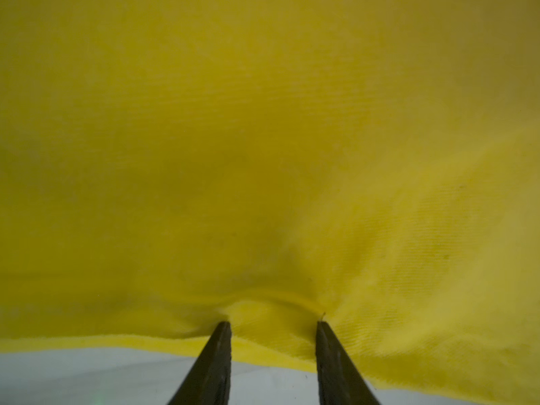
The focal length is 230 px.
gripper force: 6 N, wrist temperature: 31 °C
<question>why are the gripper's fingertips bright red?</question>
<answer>they're not red, they're black</answer>
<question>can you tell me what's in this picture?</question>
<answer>a yellow cloth lies across a pale surface, with two dark gripper tips at its near edge.</answer>
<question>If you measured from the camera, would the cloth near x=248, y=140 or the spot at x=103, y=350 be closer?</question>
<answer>The cloth near x=248, y=140.</answer>
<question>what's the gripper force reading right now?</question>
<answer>6 N</answer>
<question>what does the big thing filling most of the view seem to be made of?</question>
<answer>it looks like a soft, finely ribbed fabric.</answer>
